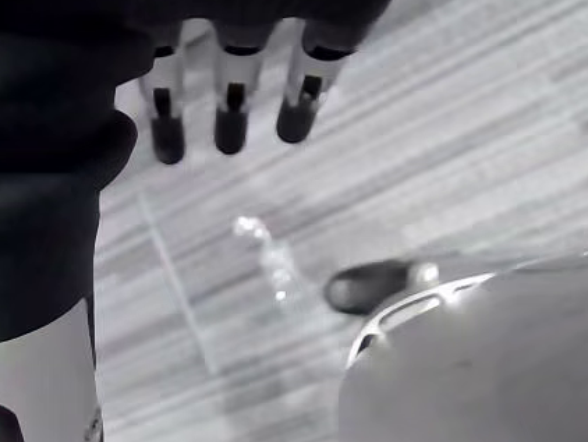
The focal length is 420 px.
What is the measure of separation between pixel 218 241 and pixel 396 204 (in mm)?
250

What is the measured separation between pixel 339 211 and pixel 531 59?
0.978 feet

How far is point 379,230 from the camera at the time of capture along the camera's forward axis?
0.566 m

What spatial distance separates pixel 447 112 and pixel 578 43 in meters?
0.168

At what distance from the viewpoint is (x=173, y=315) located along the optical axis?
60.6 centimetres

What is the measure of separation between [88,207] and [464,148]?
561mm

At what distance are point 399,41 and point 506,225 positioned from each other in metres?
0.273

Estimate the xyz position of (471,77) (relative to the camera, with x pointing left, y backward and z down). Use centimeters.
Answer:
(-22.3, -56.4, -18.3)

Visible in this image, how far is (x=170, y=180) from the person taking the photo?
617 mm

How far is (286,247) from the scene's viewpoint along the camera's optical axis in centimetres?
58.2

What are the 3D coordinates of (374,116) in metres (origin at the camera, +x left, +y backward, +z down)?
(-0.105, -0.576, -0.139)

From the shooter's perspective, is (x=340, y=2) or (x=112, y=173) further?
(x=340, y=2)

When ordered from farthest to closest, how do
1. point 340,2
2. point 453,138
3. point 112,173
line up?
point 453,138
point 340,2
point 112,173

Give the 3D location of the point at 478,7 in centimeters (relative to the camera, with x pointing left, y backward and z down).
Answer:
(-23.3, -56.7, -27.3)

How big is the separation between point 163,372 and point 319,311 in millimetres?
253

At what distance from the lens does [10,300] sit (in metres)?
0.058

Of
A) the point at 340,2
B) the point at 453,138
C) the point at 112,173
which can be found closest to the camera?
the point at 112,173

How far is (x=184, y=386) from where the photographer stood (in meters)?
0.601

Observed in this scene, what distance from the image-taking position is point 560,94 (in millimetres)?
553

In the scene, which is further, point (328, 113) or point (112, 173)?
point (328, 113)

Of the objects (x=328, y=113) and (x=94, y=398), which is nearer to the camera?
(x=94, y=398)

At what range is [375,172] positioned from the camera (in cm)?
57.2

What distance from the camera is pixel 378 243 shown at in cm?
56.5
